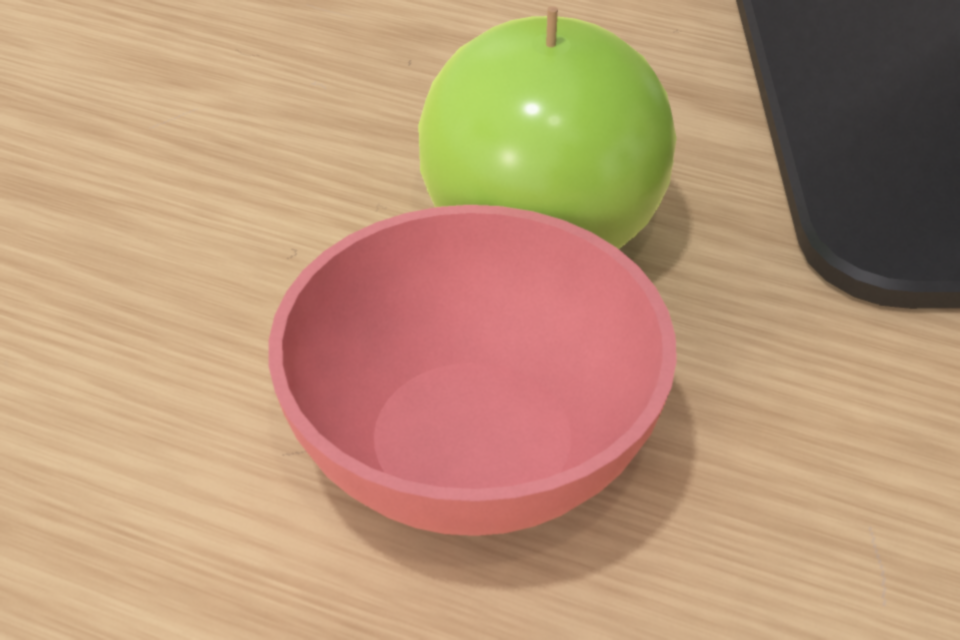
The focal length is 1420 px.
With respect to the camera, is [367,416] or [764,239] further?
[764,239]

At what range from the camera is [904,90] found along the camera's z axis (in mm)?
422

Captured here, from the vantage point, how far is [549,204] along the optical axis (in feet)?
1.122

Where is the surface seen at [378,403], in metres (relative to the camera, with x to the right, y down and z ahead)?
(-0.024, 0.020, 0.341)

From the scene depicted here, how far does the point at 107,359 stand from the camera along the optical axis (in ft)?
1.173

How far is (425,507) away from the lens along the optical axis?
28.5 centimetres

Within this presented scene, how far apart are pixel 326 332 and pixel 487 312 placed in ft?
0.139

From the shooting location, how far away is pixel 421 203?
400mm

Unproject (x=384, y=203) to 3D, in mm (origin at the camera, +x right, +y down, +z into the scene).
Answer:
(-27, -33, 400)

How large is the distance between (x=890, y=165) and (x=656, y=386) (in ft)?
0.445

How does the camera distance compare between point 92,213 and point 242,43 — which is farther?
point 242,43

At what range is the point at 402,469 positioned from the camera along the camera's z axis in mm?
328

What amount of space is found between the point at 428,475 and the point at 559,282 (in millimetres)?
57

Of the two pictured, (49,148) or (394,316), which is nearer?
(394,316)

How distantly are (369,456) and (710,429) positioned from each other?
0.271ft

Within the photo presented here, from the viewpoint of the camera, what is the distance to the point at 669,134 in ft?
1.167

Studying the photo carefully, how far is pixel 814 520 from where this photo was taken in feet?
1.060
